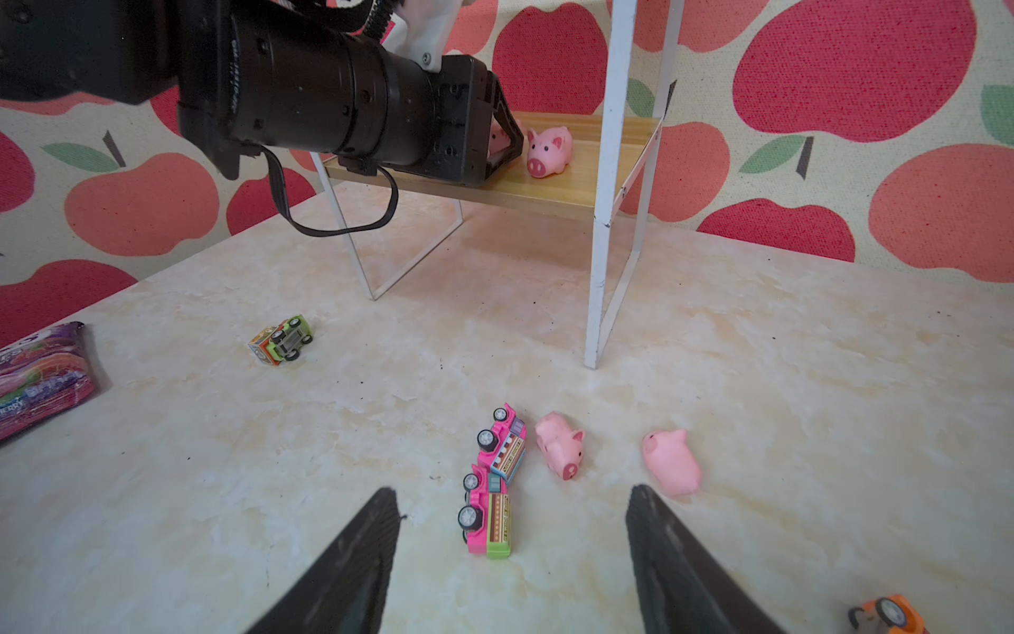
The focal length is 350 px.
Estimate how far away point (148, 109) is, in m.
0.538
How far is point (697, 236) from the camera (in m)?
0.502
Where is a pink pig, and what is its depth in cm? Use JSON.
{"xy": [551, 146], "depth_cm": 27.2}
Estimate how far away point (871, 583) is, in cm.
21.5
